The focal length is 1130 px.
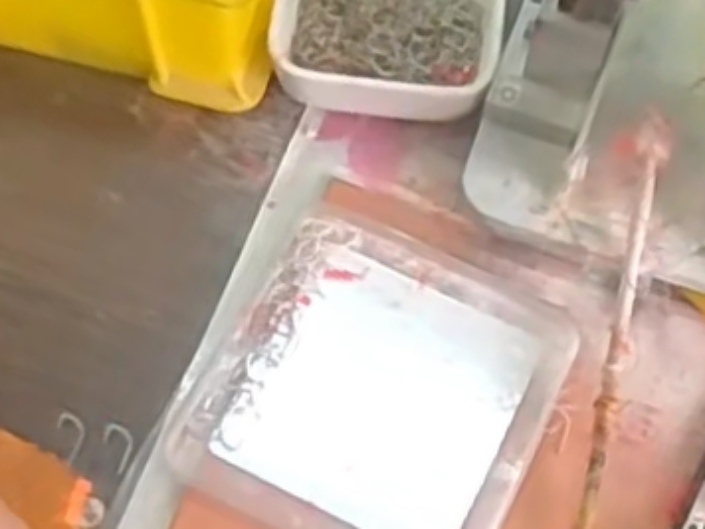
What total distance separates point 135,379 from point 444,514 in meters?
0.111

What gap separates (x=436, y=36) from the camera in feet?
1.375

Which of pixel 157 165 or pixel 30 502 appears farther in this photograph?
pixel 157 165

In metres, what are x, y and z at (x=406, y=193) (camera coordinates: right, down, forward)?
(0.020, -0.026, 0.410)

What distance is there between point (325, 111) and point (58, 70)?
10.1cm

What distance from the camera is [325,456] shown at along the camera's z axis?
0.365 meters

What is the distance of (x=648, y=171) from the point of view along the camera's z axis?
1.213ft

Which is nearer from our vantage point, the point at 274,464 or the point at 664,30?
the point at 274,464

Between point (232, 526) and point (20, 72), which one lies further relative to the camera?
point (20, 72)

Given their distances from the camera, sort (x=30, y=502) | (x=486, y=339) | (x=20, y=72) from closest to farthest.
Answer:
(x=30, y=502) → (x=486, y=339) → (x=20, y=72)

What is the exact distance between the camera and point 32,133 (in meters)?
0.423

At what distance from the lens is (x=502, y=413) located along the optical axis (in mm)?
371

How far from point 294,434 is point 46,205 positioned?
0.125 metres

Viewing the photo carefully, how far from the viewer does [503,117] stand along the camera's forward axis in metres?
0.393

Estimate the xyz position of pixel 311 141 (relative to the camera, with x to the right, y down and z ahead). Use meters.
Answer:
(-0.015, -0.045, 0.421)

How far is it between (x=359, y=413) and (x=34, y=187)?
144mm

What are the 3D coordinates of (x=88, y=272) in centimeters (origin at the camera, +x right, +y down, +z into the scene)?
(-9.1, 0.3, 39.9)

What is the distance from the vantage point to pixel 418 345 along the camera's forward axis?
15.00 inches

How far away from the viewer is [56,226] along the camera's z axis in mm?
407

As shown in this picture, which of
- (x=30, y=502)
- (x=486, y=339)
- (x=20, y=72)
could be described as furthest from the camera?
(x=20, y=72)

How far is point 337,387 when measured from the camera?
375 mm

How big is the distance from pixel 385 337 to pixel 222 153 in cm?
9.5

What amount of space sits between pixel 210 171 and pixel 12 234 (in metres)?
0.072
